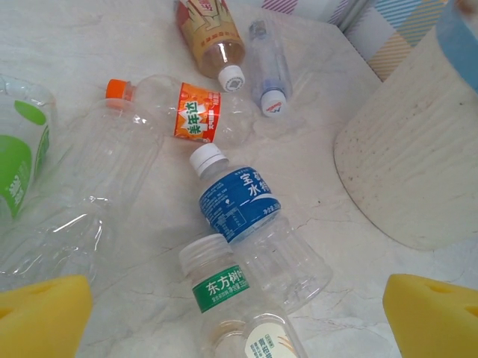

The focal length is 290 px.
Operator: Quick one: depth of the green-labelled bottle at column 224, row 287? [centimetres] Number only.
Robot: 20
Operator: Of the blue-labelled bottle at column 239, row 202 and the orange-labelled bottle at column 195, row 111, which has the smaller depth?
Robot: blue-labelled bottle
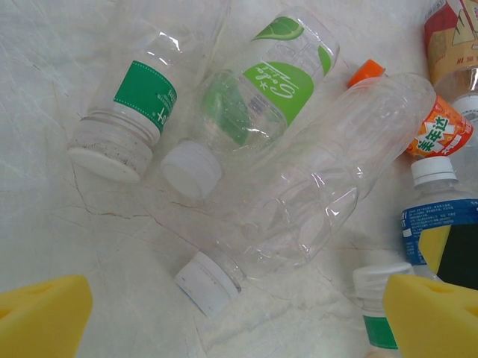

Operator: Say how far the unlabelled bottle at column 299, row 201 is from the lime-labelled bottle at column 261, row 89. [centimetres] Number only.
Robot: 7
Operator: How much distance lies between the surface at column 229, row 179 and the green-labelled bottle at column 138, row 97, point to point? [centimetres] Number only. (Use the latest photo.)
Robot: 9
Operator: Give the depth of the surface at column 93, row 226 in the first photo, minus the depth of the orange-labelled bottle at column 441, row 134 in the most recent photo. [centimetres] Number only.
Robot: -7
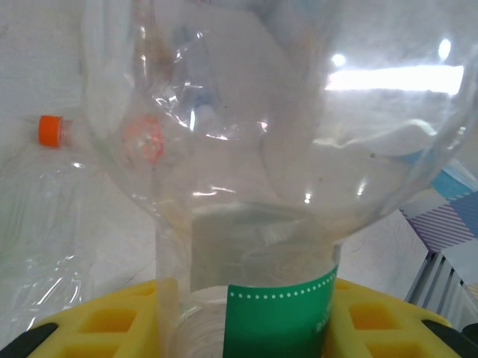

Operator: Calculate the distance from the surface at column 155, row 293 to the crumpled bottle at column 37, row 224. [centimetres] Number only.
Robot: 24
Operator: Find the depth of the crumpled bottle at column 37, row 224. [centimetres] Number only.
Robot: 26
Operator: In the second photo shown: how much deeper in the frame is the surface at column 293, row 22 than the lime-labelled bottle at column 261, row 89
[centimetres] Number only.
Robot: 3
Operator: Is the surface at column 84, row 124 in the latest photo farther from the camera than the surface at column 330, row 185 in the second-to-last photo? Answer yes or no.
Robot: yes
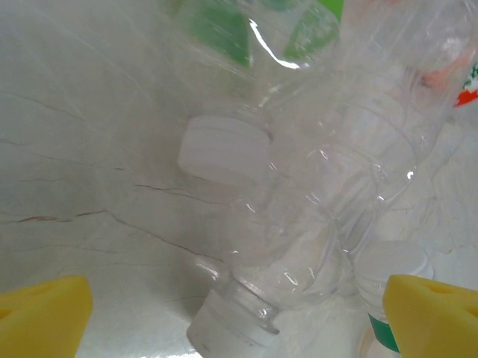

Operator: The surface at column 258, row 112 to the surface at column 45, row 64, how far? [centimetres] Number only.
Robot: 10
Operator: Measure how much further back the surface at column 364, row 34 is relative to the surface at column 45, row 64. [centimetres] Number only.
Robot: 10
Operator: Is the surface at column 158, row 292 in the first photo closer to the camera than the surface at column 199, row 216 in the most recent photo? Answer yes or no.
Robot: no
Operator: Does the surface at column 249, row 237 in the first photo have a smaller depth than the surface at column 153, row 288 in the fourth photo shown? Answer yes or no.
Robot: no
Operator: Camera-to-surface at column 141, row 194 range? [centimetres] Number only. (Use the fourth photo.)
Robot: 12
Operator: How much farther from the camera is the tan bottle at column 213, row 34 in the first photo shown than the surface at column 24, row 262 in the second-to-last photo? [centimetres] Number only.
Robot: 12
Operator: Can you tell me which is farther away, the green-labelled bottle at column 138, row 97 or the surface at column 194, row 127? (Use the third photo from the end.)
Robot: surface at column 194, row 127
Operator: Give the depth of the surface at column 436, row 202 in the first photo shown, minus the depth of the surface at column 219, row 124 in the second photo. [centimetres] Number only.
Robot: 14
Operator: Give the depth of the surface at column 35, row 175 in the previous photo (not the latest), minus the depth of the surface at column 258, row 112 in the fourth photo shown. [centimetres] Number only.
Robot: 12
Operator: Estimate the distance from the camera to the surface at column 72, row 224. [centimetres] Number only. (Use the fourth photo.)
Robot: 11
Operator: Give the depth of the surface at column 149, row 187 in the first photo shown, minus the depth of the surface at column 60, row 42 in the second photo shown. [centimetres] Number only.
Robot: 9
